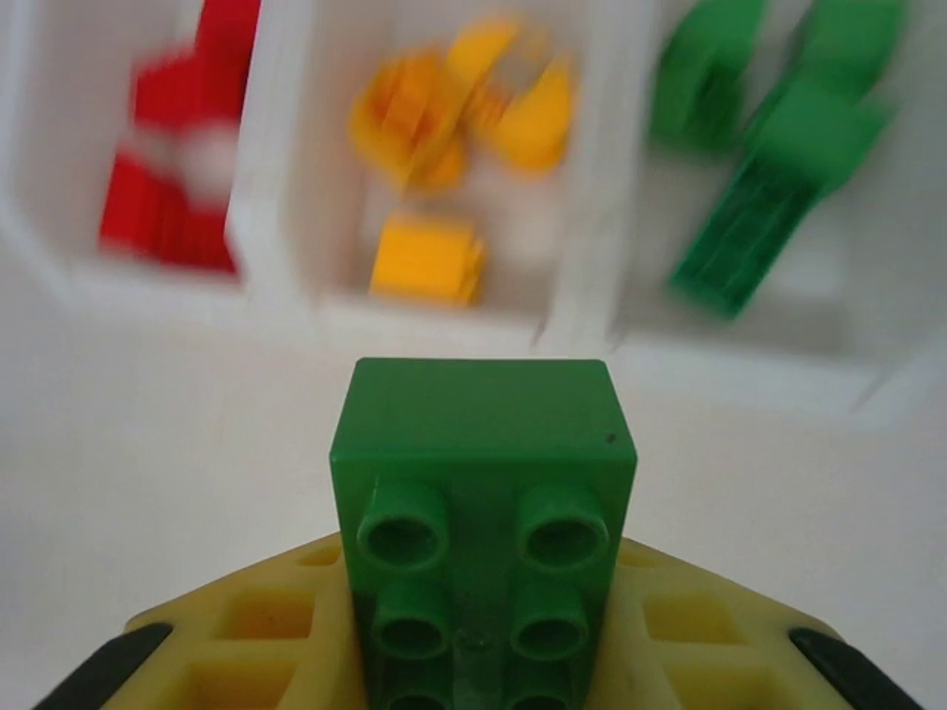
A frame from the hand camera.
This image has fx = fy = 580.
Using only one horizontal arrow key, which one, left or right, walks a crosshair from the red lego at (188,89) onto the green brick at (484,472)?
(A) right (B) left
(A)
Sorting items by how far they are from the camera, farthest first, does the red lego at (188,89) come after the green brick at (484,472)?
(A) no (B) yes
(A)
If this photo were rotated 360 degrees, which side would the red lego at (188,89) be on, left or right?
(A) right (B) left
(B)
If a portrait-mode effect kept the foreground crisp and blurred the background, which of the green brick at (484,472) or the red lego at (188,89) would end up blurrier?
(A) the green brick (B) the red lego
(B)
